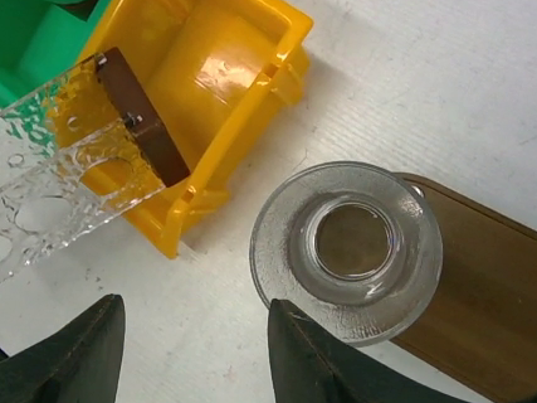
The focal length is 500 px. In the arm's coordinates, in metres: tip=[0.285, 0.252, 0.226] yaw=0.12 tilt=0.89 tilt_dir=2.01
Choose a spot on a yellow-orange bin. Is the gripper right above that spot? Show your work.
Yellow-orange bin: pixel (210, 43)
Going straight down, the gripper lands at: (265, 280)
Gap right in the image ~ -0.074 m
Gap up in the image ~ 0.163 m
Image right, in the arm's axes = (cos(yaw), sin(yaw)) = (cos(0.12), sin(0.12)) = (0.993, 0.120)
Image up, in the arm's axes = (-sin(yaw), cos(yaw)) = (-0.120, 0.993)
Move = gap right * image right + gap up * image up = -0.074 * (0.993, 0.120) + 0.163 * (-0.120, 0.993) = (-0.093, 0.153) m
Goal = tip + move = (0.285, 0.252) + (-0.093, 0.153) = (0.192, 0.405) m
Distance to move = sqrt((-0.093)**2 + 0.153**2) = 0.179 m
Lined up (within 0.02 m)? 0.179 >= 0.02, so no
